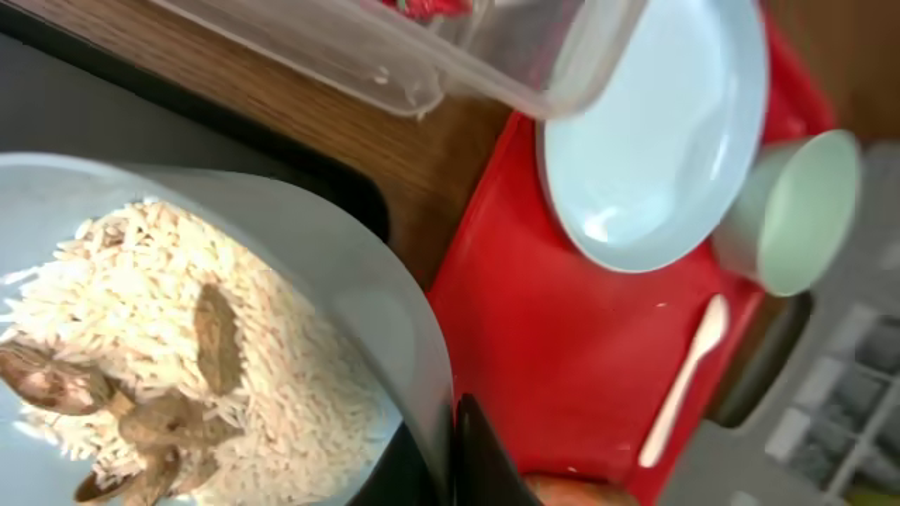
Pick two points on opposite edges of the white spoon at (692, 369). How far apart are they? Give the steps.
True size ≈ 15.6 cm
Endpoints: (648, 467), (725, 300)
Size in the image = √((725 − 648)² + (467 − 300)²) = 184 px
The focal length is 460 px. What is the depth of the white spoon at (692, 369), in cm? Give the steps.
Depth = focal length × true size / size in the image = 460 × 15.6 / 184 = 39.0 cm
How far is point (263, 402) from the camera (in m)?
0.106
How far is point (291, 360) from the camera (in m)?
0.105
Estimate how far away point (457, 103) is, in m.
0.231
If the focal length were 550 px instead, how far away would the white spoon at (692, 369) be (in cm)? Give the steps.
Depth = focal length × true size / size in the image = 550 × 15.6 / 184 = 46.6 cm
